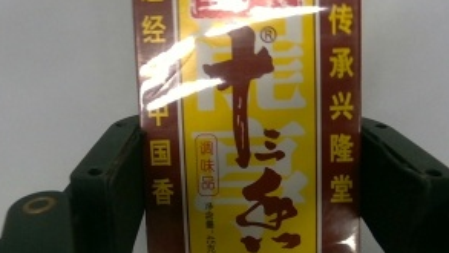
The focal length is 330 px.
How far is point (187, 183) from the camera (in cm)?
8.2
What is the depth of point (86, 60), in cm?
11.4
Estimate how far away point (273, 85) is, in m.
0.078
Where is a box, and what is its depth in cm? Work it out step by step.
Pixel: (245, 0)
Endpoints: (140, 96), (359, 96)
Size in the image = 359 − 140 = 219 px
Real size ≈ 5.2 cm
Depth = focal length × real size ÷ size in the image = 330 × 5.2 ÷ 219 = 7.8 cm
